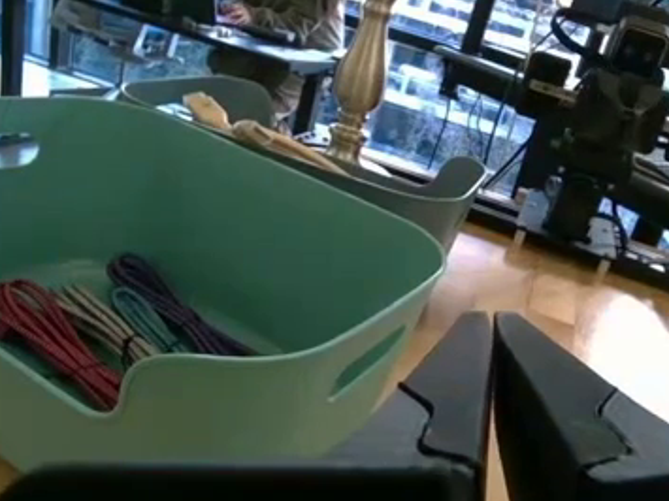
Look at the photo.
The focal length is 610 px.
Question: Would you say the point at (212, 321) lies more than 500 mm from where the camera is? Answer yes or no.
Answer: No

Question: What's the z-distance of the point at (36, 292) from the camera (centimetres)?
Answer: ~40.1 cm

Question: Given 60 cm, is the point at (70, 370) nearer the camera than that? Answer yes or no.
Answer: Yes

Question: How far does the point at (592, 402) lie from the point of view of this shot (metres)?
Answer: ~0.067 m

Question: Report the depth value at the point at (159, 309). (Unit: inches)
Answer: ~16.5 in

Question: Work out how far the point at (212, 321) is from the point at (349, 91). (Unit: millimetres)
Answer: ~351 mm

